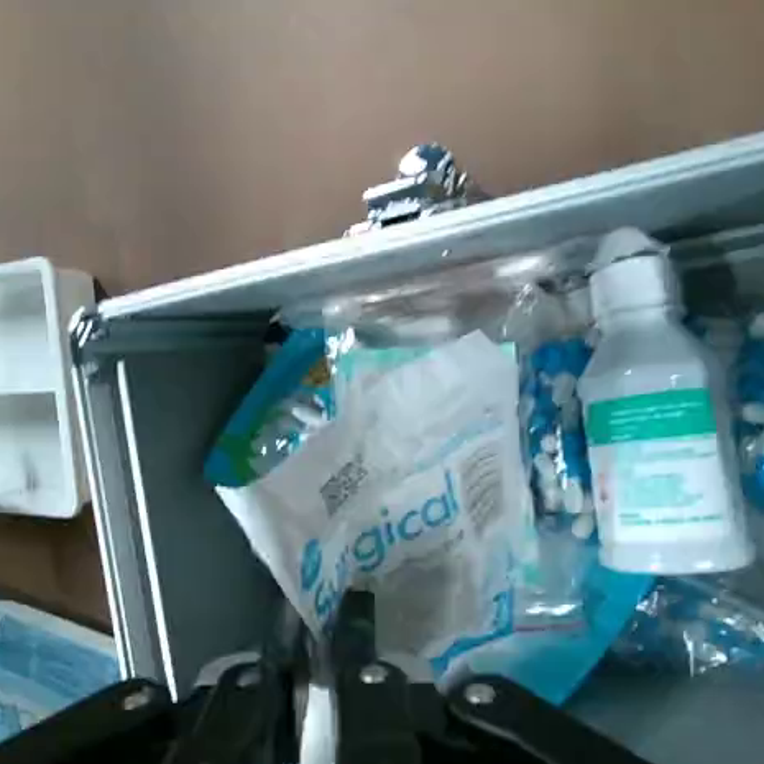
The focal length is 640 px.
how much do we translate the arm in the plane normal to the approach direction to target the disinfectant at (653, 428)
I need it in cm. Reply in plain English. Answer: The lateral and vertical move bringing the gripper in line with the disinfectant at (653, 428) is 9.5 cm to the right and 4.1 cm up.
How far left or right of the fingertips is the surgical packet at (403, 510), in cm? Reply in plain English. Answer: With respect to the gripper tips, the lateral displacement of the surgical packet at (403, 510) is 1.8 cm to the right.
how much further forward from the jaw tips to the disinfectant at (653, 428)
I need it in cm. Reply in plain English. Answer: Moving straight along its axis, the tool tip reaches the level of the disinfectant at (653, 428) after 4.0 cm.
